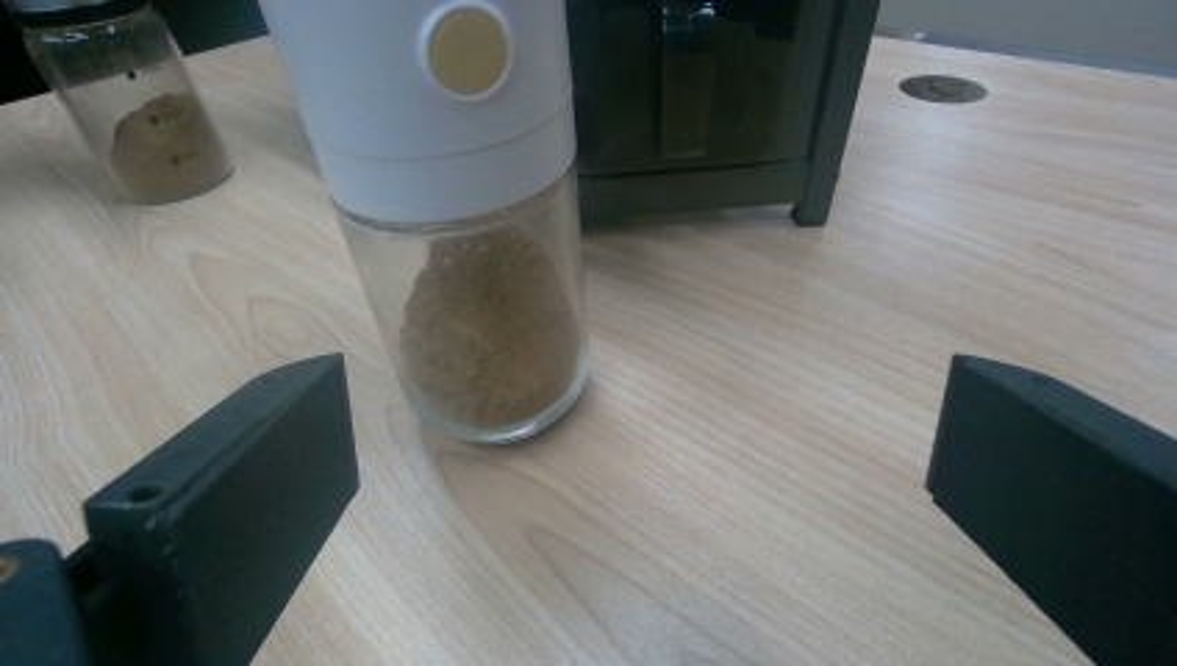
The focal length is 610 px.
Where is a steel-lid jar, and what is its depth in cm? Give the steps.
Position in the image: (129, 106)
Opposite edges: (69, 116), (181, 61)
Size in the image = √((181 − 69)² + (116 − 61)²) = 125 px
True size ≈ 6.1 cm
Depth = focal length × true size ÷ size in the image = 610 × 6.1 ÷ 125 = 29.8 cm
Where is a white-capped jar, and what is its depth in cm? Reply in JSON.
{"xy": [464, 209], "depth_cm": 13.4}
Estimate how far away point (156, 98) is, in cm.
31.5
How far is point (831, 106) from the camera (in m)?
0.234
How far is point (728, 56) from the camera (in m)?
0.219
